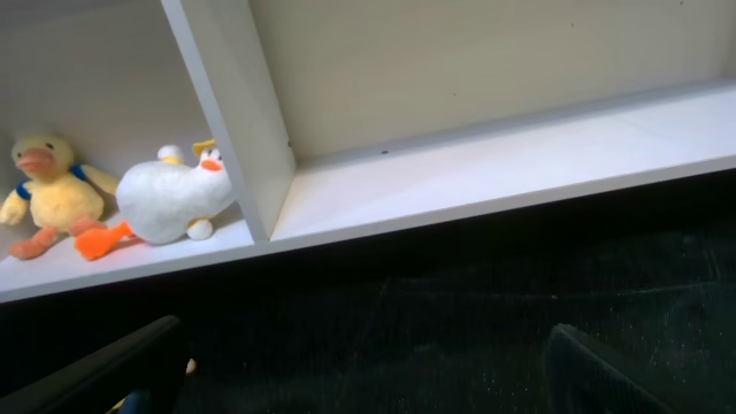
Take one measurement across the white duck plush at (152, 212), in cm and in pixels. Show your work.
True size: about 7.5 cm
Endpoints: (143, 163), (158, 243)
Size in pixels = sqrt((158 - 143)^2 + (243 - 163)^2) = 81 px
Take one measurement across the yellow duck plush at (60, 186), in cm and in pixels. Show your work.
True size: about 12.1 cm
Endpoints: (48, 248), (69, 144)
Size in pixels = sqrt((69 - 48)^2 + (248 - 144)^2) = 106 px
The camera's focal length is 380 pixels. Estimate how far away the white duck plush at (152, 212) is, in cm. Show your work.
Depth = focal length * true size / size in pixels = 380 * 7.5 / 81 = 35.2 cm
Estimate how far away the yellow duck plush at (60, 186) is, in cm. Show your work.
Depth = focal length * true size / size in pixels = 380 * 12.1 / 106 = 43.4 cm
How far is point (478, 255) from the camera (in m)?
0.383
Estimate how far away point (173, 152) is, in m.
0.360
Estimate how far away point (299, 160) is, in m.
0.485
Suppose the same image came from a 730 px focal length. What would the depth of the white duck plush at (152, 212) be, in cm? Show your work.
Depth = focal length * true size / size in pixels = 730 * 7.5 / 81 = 67.6 cm
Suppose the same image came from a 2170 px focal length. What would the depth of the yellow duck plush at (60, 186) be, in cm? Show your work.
Depth = focal length * true size / size in pixels = 2170 * 12.1 / 106 = 247.7 cm
